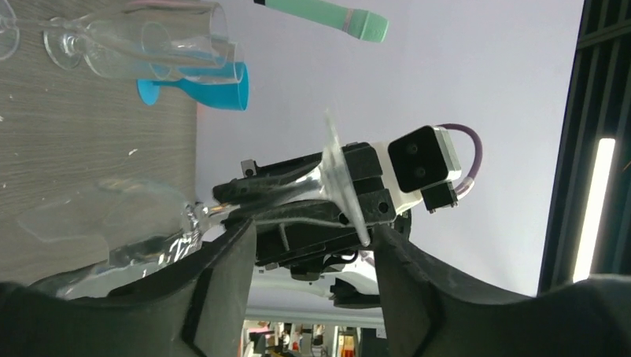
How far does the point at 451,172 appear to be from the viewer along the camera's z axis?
0.237m

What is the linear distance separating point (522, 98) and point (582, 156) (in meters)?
1.862

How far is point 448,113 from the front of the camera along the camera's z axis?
0.852m

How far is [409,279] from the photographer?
83 mm

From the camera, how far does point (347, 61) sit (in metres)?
0.838

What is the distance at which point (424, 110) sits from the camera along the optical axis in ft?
2.793

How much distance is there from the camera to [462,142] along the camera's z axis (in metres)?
0.858

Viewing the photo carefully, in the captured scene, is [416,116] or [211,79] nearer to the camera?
[211,79]

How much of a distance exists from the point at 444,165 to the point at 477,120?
70.8 centimetres

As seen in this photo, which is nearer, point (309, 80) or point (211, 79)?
point (211, 79)

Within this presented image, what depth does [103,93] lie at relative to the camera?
18.45 inches

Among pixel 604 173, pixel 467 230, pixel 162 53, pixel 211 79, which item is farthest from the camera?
pixel 604 173

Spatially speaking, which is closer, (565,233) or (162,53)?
(162,53)

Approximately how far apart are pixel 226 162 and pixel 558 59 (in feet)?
2.851

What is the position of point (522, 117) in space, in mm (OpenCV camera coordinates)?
(526, -155, 850)

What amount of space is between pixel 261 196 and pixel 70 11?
40.3cm

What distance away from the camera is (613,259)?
2.001 meters

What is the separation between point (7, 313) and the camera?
3.3 centimetres

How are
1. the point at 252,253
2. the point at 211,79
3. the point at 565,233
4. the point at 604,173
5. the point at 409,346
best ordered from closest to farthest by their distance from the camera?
the point at 409,346 < the point at 252,253 < the point at 211,79 < the point at 604,173 < the point at 565,233

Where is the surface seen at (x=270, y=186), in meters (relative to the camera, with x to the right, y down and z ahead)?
(-0.023, 0.004, 0.174)

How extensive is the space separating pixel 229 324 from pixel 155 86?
1.994ft

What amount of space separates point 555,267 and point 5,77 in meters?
3.038

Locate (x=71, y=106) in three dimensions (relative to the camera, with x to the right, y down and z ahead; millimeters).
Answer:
(-295, -87, 410)
